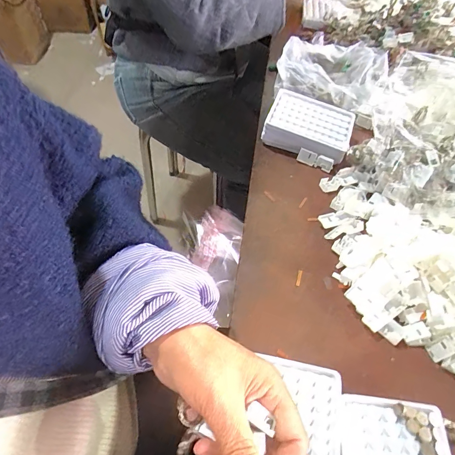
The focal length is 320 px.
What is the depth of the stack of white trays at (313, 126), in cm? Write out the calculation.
Edges: (267, 114), (350, 139)
Physical size ≈ 13.9 cm
Size in pixels = √((350 − 267)² + (139 − 114)²) = 87 px
Depth = focal length × physical size ÷ size in pixels = 320 × 13.9 ÷ 87 = 51.1 cm
